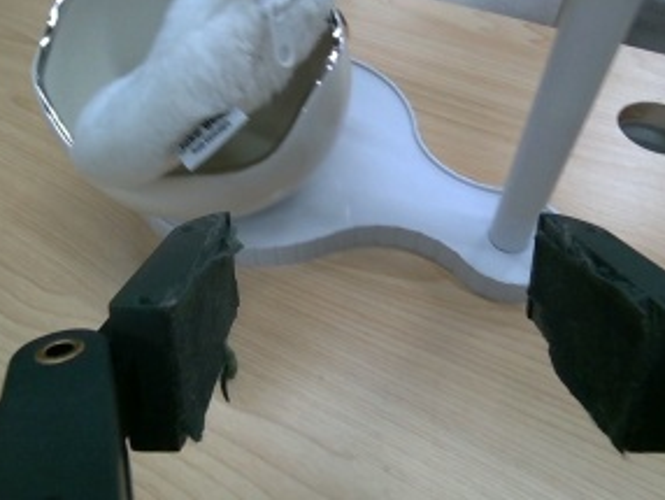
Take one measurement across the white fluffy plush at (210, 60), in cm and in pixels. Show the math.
Physical span ~ 3.8 cm
Edges: (163, 24), (264, 102)
Span in pixels = sqrt((264 - 163)**2 + (102 - 24)**2) = 128 px
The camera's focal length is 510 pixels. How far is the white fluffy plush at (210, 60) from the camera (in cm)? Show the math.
Distance from the camera = focal length * physical span / span in pixels = 510 * 3.8 / 128 = 15.1 cm
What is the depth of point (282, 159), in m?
0.203
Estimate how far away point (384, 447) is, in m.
0.198
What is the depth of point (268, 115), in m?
0.192
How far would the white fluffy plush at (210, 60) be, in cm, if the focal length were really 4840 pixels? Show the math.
Distance from the camera = focal length * physical span / span in pixels = 4840 * 3.8 / 128 = 143.7 cm
